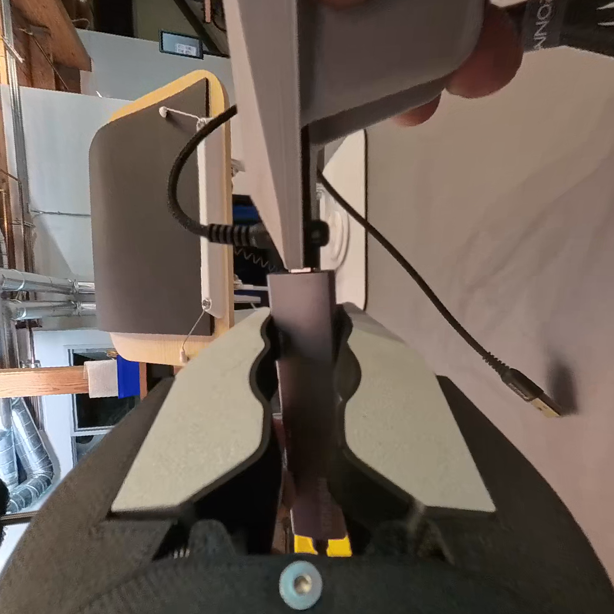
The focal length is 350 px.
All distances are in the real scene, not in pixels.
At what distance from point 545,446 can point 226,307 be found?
0.320 meters

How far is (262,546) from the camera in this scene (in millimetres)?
98

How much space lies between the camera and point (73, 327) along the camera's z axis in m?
4.128

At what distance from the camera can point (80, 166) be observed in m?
4.325

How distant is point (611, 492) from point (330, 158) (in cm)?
50.0

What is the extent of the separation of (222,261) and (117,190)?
0.739ft

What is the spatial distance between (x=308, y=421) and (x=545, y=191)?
0.574ft

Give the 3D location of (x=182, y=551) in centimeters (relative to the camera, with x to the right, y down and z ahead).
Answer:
(-2.2, 4.5, 5.9)

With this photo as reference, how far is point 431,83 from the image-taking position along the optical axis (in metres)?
0.114

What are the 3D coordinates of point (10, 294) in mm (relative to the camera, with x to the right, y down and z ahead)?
(-2736, -81, 3237)

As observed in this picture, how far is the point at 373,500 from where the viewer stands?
0.208 ft

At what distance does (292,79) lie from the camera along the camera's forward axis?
0.086m

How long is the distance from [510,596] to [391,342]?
67mm

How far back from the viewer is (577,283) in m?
0.173

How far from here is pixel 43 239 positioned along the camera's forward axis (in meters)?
4.212

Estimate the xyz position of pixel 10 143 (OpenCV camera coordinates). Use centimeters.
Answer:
(-324.6, -174.2, 401.1)

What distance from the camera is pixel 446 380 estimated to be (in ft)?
0.294
